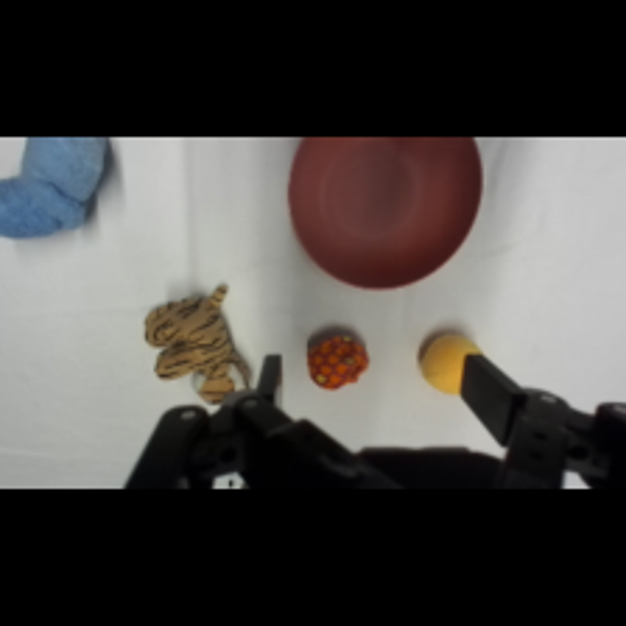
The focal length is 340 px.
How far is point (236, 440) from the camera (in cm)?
10.2
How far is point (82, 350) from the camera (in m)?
0.427
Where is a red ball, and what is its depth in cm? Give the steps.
Position in the image: (336, 359)
Edges: (311, 376), (364, 350)
Apparent size = √((364 - 311)² + (376 - 350)²) = 59 px
Physical size ≈ 6.6 cm
Depth = focal length · physical size / apparent size = 340 · 6.6 / 59 = 38.0 cm
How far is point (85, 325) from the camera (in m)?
0.416
